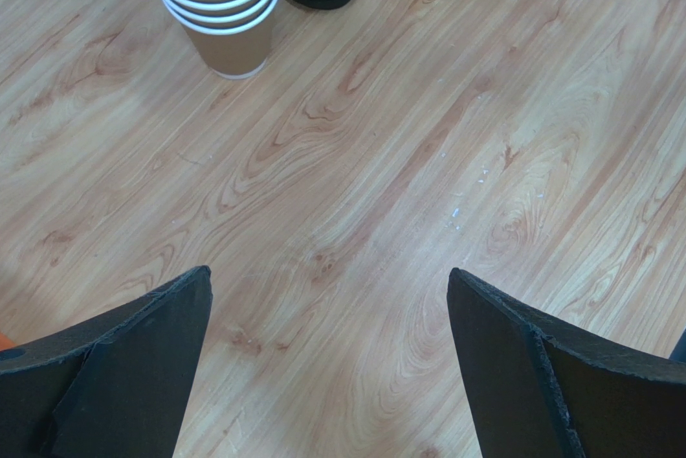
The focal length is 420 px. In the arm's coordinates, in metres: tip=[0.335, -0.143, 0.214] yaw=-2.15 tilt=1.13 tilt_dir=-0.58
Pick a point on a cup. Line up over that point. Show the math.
Cup: at (235, 47)
Where the gripper would land: (332, 315)
Offset right in the image ≈ -0.080 m
Offset up in the image ≈ 0.207 m
Image right, in the arm's axes = (cos(yaw), sin(yaw)) = (cos(-2.15), sin(-2.15)) = (-0.547, -0.837)
Image up, in the arm's axes = (-sin(yaw), cos(yaw)) = (0.837, -0.547)
Move = offset right × image right + offset up × image up = -0.080 × (-0.547, -0.837) + 0.207 × (0.837, -0.547) = (0.217, -0.046) m
New position = tip + move = (0.335, -0.143) + (0.217, -0.046) = (0.552, -0.189) m
Distance to move = √(0.217² + (-0.046)²) = 0.222 m
Lined up before moving (within 0.02 m)? 0.222 ≥ 0.02, so no
